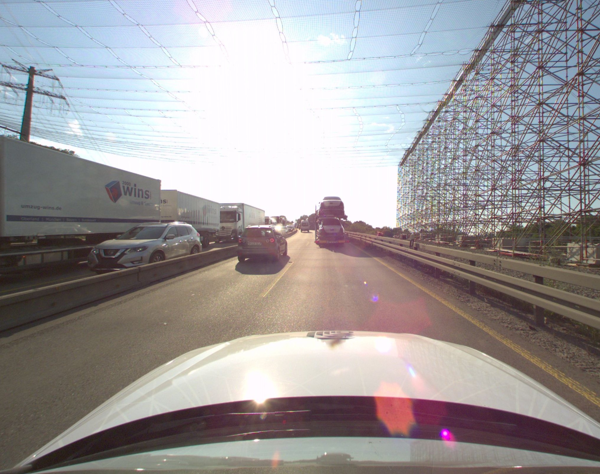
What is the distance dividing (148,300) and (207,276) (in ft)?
8.43

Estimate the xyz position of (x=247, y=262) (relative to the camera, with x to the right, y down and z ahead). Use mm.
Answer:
(-2113, 1029, 12226)

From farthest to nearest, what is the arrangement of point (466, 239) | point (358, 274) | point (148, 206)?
1. point (466, 239)
2. point (148, 206)
3. point (358, 274)

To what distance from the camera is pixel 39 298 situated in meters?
5.37

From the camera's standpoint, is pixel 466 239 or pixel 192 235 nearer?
pixel 192 235

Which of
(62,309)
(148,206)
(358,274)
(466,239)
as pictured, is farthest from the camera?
(466,239)

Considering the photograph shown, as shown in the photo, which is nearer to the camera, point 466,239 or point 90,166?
point 90,166

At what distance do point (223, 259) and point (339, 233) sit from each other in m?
8.90

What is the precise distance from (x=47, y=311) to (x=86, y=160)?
764cm

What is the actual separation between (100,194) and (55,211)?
6.50ft

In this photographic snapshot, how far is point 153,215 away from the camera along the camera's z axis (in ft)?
49.8

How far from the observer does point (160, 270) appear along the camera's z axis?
8.81 meters

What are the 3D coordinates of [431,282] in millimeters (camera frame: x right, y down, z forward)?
(3488, 1173, 7244)

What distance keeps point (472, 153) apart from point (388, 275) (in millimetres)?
19120

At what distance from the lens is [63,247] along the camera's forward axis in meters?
10.2

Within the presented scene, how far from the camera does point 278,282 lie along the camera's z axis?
26.2ft

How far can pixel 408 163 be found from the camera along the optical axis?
5160 centimetres

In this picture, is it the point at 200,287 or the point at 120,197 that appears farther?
the point at 120,197

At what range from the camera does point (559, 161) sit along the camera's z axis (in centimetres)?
1770

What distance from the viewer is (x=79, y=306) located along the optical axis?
19.6ft

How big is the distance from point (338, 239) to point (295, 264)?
43.1ft

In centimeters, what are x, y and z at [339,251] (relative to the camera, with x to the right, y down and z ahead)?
(242, 83, 1686)

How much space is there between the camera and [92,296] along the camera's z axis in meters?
6.31
